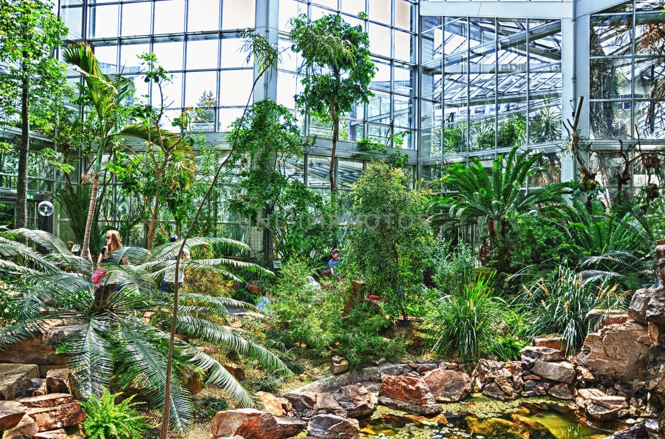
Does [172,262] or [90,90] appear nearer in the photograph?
[172,262]

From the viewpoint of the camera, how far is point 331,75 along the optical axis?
11.6 m

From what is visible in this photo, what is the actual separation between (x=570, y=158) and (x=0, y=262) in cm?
1087

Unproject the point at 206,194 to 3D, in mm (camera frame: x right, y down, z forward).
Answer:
(-729, -142, 2836)

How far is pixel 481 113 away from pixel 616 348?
29.8 ft

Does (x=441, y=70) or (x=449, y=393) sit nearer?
(x=449, y=393)

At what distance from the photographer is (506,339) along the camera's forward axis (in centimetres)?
630

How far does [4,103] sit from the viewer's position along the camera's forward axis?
888 centimetres

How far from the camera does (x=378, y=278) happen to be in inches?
281

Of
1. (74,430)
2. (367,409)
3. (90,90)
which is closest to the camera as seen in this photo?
(74,430)

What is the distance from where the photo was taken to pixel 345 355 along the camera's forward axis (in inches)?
236

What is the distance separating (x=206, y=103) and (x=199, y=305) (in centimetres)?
833

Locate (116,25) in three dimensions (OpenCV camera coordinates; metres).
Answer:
(-6.05, -5.45, 13.76)

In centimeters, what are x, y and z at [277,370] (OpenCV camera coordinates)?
(-60, 165, 535)

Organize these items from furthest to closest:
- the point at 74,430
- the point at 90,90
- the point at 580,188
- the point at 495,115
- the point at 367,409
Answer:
1. the point at 495,115
2. the point at 580,188
3. the point at 90,90
4. the point at 367,409
5. the point at 74,430

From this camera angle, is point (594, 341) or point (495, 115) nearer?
point (594, 341)

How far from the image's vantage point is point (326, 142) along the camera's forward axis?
1330cm

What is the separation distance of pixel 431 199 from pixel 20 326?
837cm

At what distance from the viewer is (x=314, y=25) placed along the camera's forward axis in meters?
11.4

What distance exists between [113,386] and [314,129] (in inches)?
375

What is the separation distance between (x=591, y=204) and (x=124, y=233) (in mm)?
10830

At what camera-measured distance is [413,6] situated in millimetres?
15320

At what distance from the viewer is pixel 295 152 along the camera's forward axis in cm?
1170
